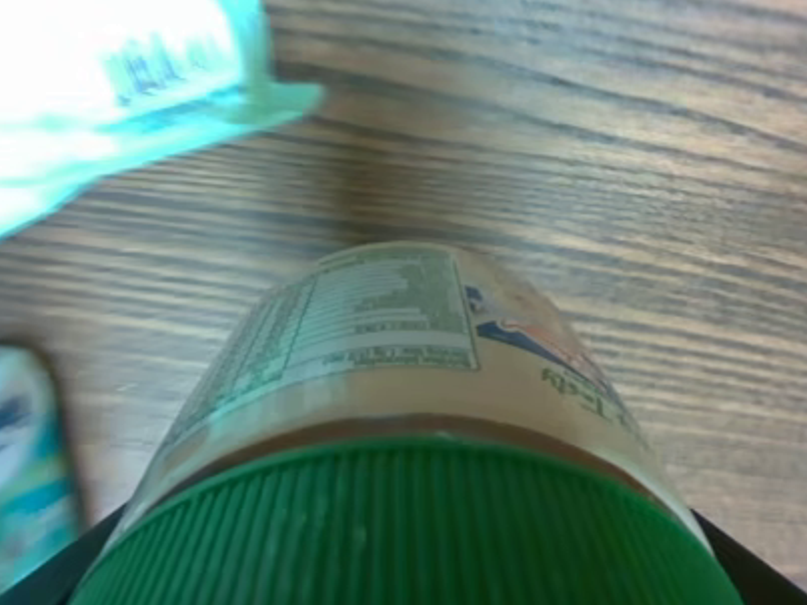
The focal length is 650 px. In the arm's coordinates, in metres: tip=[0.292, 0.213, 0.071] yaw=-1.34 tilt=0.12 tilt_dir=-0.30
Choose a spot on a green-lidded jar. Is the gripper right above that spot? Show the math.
Green-lidded jar: at (405, 495)
Where the gripper would land: (407, 330)
Error right in the picture ≈ -0.004 m
Error up in the picture ≈ 0.029 m (measured parallel to the ground, though from here the point appears below the landing spot)
Picture right, in the arm's axes = (cos(yaw), sin(yaw)) = (cos(-1.34), sin(-1.34)) = (0.229, -0.973)
Picture up, in the arm's axes = (-sin(yaw), cos(yaw)) = (0.973, 0.229)
Move = error right × picture right + error up × picture up = -0.004 × (0.229, -0.973) + 0.029 × (0.973, 0.229) = (0.027, 0.011) m
Target = tip + move = (0.292, 0.213) + (0.027, 0.011) = (0.319, 0.224) m
Distance to move = √(0.027² + 0.011²) = 0.029 m
Lined up (within 0.02 m)? 0.029 ≥ 0.02, so no
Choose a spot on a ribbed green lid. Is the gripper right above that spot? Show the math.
Ribbed green lid: at (405, 543)
Where the gripper would land: (407, 330)
Error right in the picture ≈ -0.004 m
Error up in the picture ≈ 0.028 m (measured parallel to the ground, though from here the point appears below the landing spot)
Picture right, in the arm's axes = (cos(yaw), sin(yaw)) = (cos(-1.34), sin(-1.34)) = (0.229, -0.973)
Picture up, in the arm's axes = (-sin(yaw), cos(yaw)) = (0.973, 0.229)
Move = error right × picture right + error up × picture up = -0.004 × (0.229, -0.973) + 0.028 × (0.973, 0.229) = (0.026, 0.010) m
Target = tip + move = (0.292, 0.213) + (0.026, 0.010) = (0.318, 0.223) m
Distance to move = √(0.026² + 0.010²) = 0.028 m
Lined up (within 0.02 m)? 0.028 ≥ 0.02, so no
